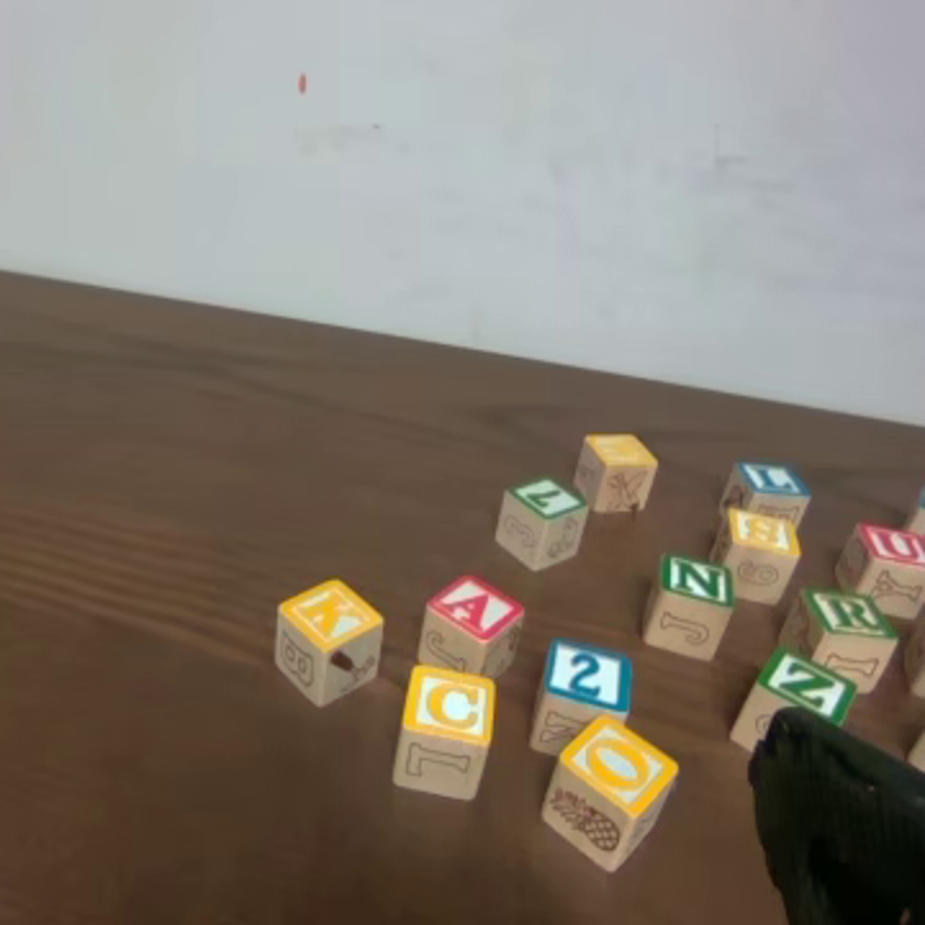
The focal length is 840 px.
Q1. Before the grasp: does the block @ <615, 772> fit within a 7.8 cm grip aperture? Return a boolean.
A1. True

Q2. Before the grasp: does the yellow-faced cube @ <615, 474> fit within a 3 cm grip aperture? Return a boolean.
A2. False

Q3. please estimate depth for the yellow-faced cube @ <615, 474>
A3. Approximately 43.3 cm

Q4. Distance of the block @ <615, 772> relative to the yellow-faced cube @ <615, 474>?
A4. Approximately 20.0 cm

